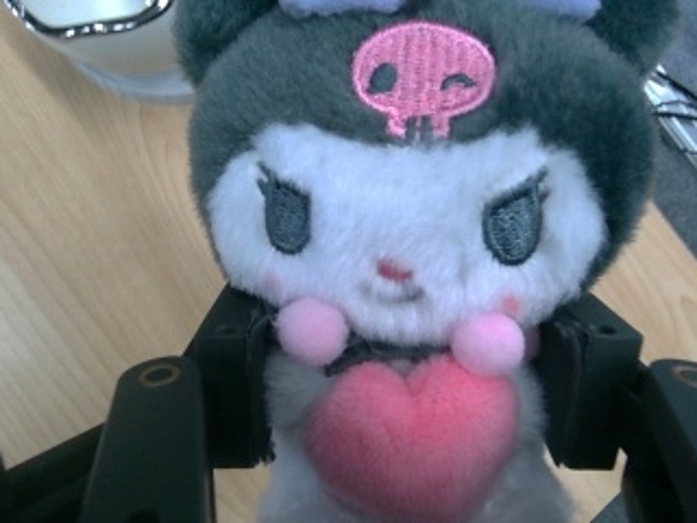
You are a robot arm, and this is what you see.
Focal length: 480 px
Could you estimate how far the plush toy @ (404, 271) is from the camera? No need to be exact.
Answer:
About 7 cm.
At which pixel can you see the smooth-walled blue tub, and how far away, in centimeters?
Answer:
I can't see the smooth-walled blue tub here.
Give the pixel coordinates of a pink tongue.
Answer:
I don't see a pink tongue.
